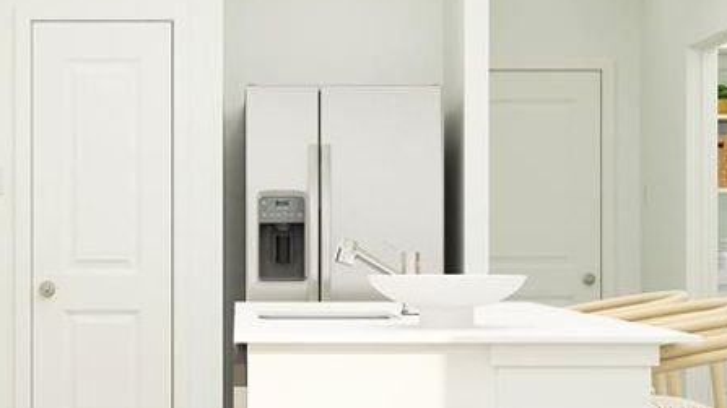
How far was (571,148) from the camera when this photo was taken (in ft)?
21.5

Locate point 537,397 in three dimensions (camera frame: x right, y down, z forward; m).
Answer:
(0.38, 0.43, 2.80)

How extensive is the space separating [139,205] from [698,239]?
2.76 metres

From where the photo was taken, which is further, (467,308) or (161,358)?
(161,358)

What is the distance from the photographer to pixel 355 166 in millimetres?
5167

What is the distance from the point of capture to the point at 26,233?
5018 mm

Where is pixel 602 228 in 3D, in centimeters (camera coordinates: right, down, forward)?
(121, 13, 655)

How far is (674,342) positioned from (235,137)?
10.6 ft

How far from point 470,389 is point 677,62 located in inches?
149

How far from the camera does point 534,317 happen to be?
3.34 m

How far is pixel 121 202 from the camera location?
508 cm

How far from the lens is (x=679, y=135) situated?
20.3ft

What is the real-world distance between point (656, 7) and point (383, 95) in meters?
1.90

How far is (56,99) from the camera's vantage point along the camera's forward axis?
5.06m

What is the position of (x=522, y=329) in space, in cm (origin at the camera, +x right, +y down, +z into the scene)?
(36, 29, 294)

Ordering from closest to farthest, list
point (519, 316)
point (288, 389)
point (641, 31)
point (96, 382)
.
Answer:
point (288, 389) < point (519, 316) < point (96, 382) < point (641, 31)

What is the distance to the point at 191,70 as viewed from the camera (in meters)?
5.12

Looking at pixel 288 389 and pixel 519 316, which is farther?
pixel 519 316

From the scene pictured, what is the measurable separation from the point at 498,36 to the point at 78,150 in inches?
95.9

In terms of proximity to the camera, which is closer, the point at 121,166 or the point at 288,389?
the point at 288,389

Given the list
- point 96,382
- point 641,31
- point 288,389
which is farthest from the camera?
point 641,31

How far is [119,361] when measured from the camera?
5047 millimetres

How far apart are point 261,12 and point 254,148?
36.9 inches
